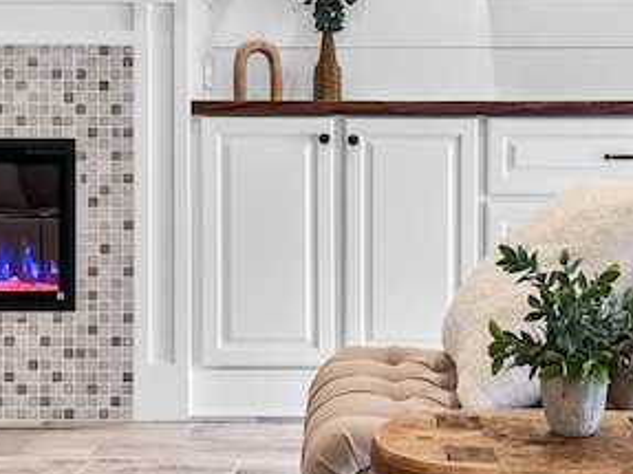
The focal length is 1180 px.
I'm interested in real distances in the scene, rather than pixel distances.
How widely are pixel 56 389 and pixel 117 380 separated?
0.18m

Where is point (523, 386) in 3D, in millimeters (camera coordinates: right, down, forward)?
(326, 234, 1871)

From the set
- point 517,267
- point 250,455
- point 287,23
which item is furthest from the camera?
point 287,23

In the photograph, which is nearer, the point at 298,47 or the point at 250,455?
the point at 250,455

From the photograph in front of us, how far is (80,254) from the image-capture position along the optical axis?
3550mm

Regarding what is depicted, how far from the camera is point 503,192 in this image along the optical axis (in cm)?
357

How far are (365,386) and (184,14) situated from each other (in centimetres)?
176

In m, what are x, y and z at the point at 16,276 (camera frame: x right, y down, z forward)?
(-0.91, 0.12, 3.59)

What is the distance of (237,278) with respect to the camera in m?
3.62

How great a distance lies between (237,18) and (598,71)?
1.26m

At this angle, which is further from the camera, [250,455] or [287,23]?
[287,23]

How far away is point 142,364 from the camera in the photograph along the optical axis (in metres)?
3.57

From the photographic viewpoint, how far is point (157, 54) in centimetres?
351

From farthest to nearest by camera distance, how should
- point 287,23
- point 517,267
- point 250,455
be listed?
point 287,23 > point 250,455 > point 517,267

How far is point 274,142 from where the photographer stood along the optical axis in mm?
3571

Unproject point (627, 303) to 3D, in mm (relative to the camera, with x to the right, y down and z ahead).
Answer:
(404, 85, 1539)

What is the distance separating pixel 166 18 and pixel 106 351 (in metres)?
1.01

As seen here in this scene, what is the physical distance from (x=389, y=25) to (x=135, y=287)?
1.28 meters

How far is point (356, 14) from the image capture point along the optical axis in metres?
4.01

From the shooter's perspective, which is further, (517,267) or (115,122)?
(115,122)

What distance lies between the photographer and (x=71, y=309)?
11.7 ft

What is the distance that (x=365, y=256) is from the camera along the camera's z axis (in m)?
3.60

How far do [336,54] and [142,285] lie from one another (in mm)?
1063
